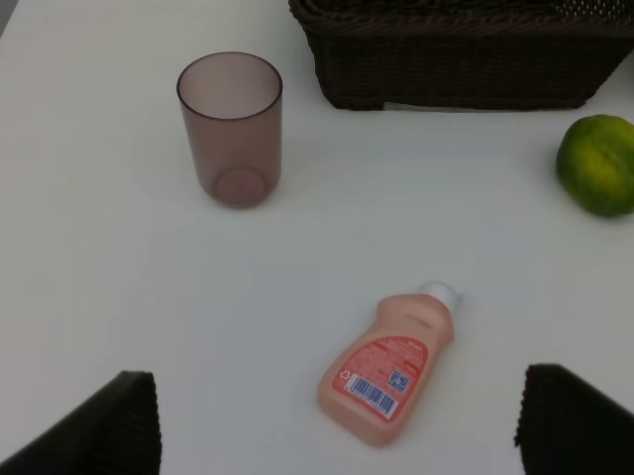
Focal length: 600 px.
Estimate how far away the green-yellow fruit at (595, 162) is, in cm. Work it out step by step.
Physical size: about 7.5 cm
Opposite edges: (595, 116), (595, 213)
Size in pixels = 213 - 116 = 97 px
Depth = focal length * physical size / size in pixels = 600 * 7.5 / 97 = 46.4 cm
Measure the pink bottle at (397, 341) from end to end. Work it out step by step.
Physical size: about 11.4 cm
Opposite edges: (347, 429), (432, 282)
Size in pixels = sqrt((432 - 347)^2 + (429 - 282)^2) = 170 px
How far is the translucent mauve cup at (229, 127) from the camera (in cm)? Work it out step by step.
Physical size: about 11.1 cm
Opposite edges: (229, 52), (229, 206)
Size in pixels = 206 - 52 = 154 px
Depth = focal length * physical size / size in pixels = 600 * 11.1 / 154 = 43.2 cm
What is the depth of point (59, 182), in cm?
46.9
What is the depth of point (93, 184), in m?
0.47
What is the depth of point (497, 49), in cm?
46.8
